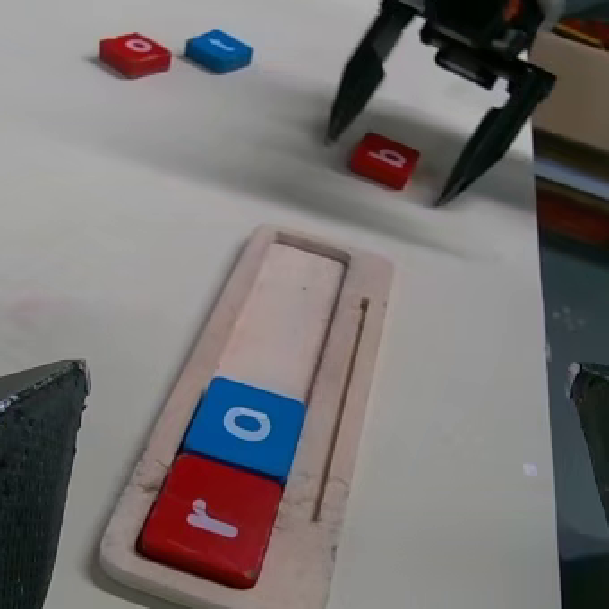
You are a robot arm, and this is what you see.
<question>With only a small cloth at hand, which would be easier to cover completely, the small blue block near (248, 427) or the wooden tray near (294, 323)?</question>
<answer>The small blue block.</answer>
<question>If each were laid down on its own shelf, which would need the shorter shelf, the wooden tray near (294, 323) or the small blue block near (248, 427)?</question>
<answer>The small blue block.</answer>
